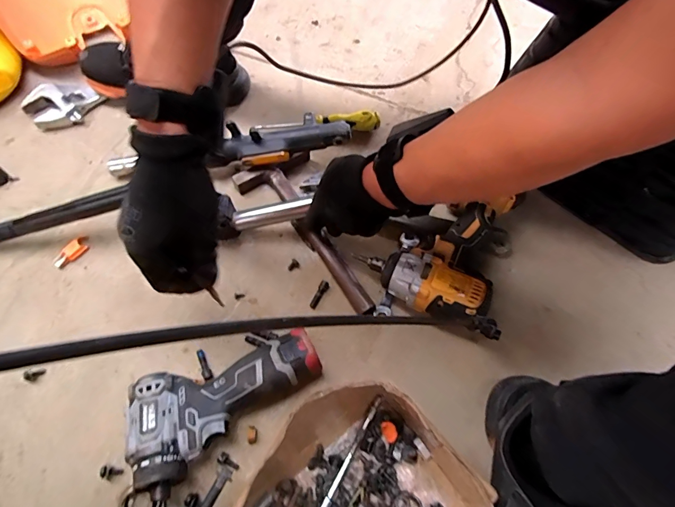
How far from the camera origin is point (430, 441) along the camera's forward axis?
395 mm

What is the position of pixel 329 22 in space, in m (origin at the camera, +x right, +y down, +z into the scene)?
(-0.017, -0.474, 0.812)

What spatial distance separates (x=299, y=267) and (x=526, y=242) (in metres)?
0.31

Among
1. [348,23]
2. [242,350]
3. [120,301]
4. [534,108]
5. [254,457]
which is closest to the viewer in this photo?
[534,108]

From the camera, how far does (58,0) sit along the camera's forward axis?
0.77m

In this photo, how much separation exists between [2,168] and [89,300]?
285 mm

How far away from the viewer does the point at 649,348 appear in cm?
45.5

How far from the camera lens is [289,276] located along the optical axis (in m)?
0.51

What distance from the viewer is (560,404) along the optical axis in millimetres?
277

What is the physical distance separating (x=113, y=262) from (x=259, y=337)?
0.782 ft

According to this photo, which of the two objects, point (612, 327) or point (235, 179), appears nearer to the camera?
point (612, 327)

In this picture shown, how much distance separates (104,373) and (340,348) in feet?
0.91

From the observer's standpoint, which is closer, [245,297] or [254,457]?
[254,457]

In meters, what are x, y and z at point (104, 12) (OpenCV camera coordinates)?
(-0.469, -0.484, 0.795)

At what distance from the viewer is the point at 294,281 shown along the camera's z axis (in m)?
0.51

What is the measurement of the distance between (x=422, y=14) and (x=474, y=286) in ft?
2.15

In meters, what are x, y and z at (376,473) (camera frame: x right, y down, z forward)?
(0.039, 0.221, 0.398)

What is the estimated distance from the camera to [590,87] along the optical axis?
0.19 m

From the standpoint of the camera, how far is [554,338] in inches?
18.47

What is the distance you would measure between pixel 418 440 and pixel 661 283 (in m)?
0.37

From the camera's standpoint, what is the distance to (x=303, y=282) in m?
0.51

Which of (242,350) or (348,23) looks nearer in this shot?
(242,350)

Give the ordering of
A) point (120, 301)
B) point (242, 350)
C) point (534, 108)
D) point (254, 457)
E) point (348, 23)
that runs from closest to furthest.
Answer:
point (534, 108)
point (254, 457)
point (242, 350)
point (120, 301)
point (348, 23)
